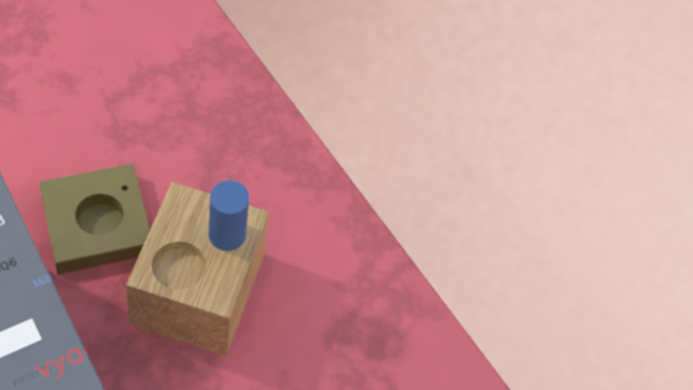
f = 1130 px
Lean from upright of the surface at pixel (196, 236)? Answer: 90 degrees
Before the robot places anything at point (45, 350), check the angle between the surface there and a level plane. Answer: 0 degrees
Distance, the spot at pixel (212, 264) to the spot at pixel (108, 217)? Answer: 12.4 cm
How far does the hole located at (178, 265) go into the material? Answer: 1.1 cm
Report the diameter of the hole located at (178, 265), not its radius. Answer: 3.8 cm
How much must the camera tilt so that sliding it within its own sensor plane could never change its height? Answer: 32 degrees
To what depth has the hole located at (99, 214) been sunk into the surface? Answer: 1.6 cm
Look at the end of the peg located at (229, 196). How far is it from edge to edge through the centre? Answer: 2.7 cm
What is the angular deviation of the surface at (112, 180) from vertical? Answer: 90 degrees
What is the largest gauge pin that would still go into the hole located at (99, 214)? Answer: 3.6 cm
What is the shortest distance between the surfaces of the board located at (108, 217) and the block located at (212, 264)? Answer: 0.4 cm
